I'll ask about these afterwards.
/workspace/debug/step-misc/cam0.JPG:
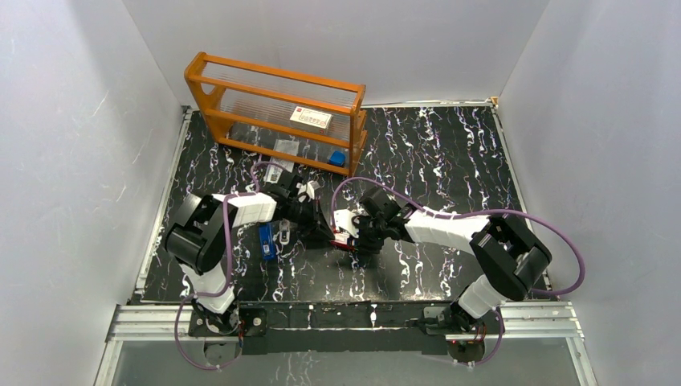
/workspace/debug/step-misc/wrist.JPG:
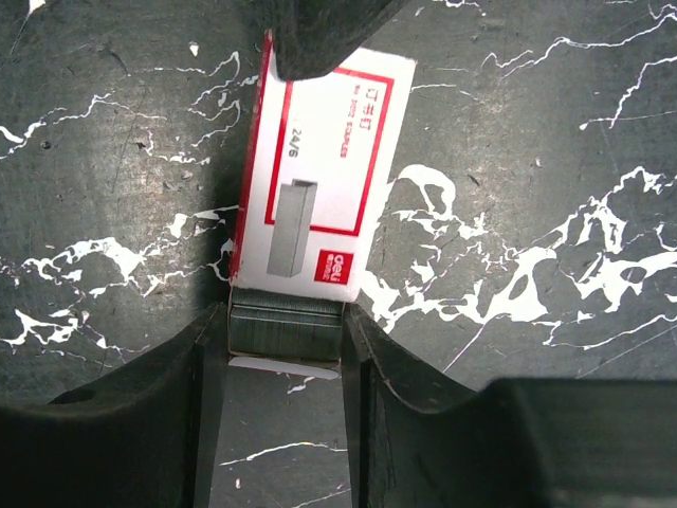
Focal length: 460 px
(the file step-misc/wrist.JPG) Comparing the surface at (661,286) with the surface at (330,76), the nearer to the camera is the surface at (330,76).
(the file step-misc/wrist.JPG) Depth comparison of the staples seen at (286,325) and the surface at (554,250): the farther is the surface at (554,250).
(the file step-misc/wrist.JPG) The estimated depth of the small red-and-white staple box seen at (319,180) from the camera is 123 mm.
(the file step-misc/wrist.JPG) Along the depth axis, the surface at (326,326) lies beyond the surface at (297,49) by 39 mm.
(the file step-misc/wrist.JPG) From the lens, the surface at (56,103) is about 125 mm away.
